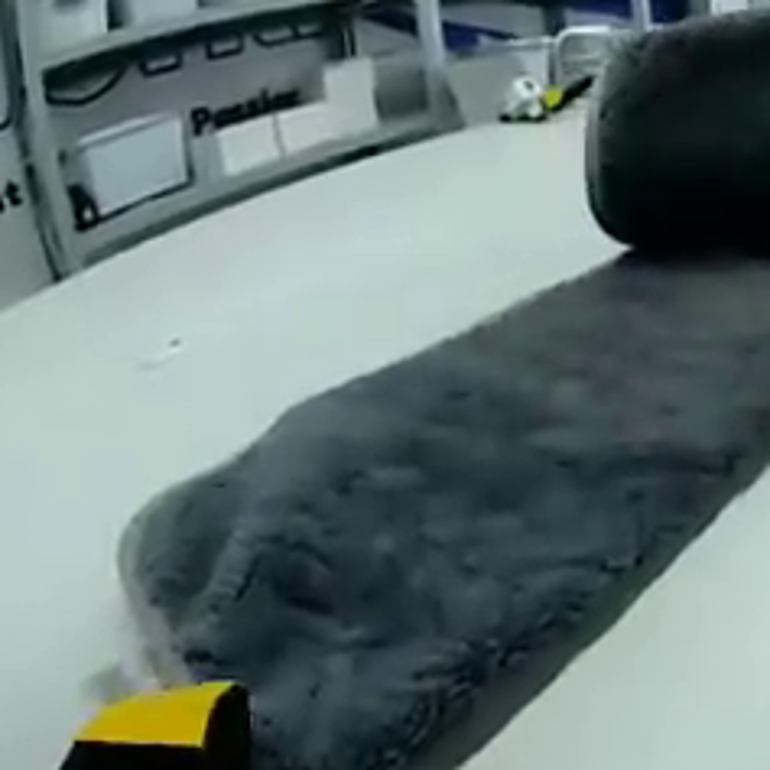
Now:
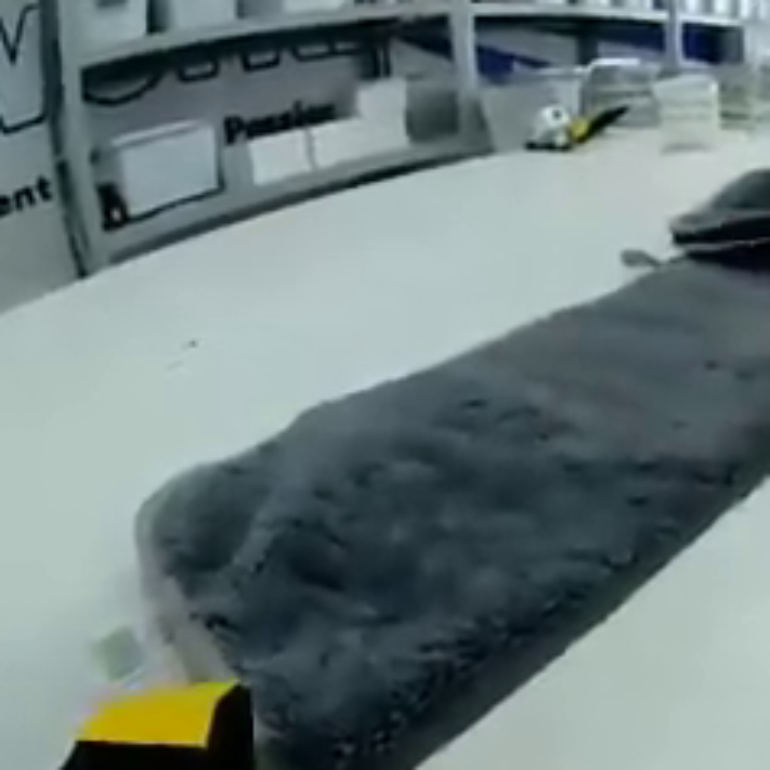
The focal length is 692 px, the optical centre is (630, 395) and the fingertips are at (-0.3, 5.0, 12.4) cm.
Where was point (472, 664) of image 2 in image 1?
[469, 689]
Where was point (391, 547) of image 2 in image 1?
[377, 561]
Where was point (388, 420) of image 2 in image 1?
[369, 419]
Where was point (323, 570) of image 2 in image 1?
[306, 591]
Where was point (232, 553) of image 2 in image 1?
[210, 577]
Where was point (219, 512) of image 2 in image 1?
[200, 532]
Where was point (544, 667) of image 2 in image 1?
[545, 686]
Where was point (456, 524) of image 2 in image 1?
[444, 532]
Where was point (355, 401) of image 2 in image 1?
[335, 398]
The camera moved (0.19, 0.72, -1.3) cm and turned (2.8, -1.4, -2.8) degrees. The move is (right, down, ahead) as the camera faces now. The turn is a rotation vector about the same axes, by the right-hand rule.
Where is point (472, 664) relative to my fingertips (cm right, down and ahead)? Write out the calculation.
In image 1: (469, 689)
Lens distortion: noticeable, but triangulation still works here
With the camera's turn undone = (469, 689) rotated by (-2.8, 1.4, 2.8) degrees = (468, 720)
Disparity in y = 720 - 664 = 56 px
Pixels from centre = 720 - 395 = 325 px
Depth = (focal length · move down - pixels from centre · move ahead) / disparity = (692 · 0.72 - 325 · (-1.3)) / 56 = (498.24 - (-422.5)) / 56 = 920.74 / 56 = 16.4 cm
Right of the camera ≈ -4.0 cm
Down from the camera ≈ 6.9 cm
From the fingertips = (right, down, depth) - fingertips = (-4.0, 6.9, 16.4) - (-0.3, 5.0, 12.4) = (-3.7, 1.9, 4.0) cm
Would closing now pinch that exact spot? no
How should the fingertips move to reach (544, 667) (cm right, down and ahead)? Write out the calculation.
In image 1: (545, 686)
Lens distortion: noticeable, but triangulation still works here
With the camera's turn undone = (545, 686) rotated by (-2.8, 1.4, 2.8) degrees = (545, 721)
Disparity in y = 721 - 667 = 54 px
Pixels from centre = 721 - 395 = 326 px
Depth = (focal length · move down - pixels from centre · move ahead) / disparity = (692 · 0.72 - 326 · (-1.3)) / 54 = (498.24 - (-423.8)) / 54 = 922.04 / 54 = 17.1 cm
Right of the camera ≈ -2.3 cm
Down from the camera ≈ 7.2 cm
From the fingertips = (right, down, depth) - fingertips = (-2.3, 7.2, 17.1) - (-0.3, 5.0, 12.4) = (-2.0, 2.2, 4.7) cm
Would closing now pinch that exact spot? no
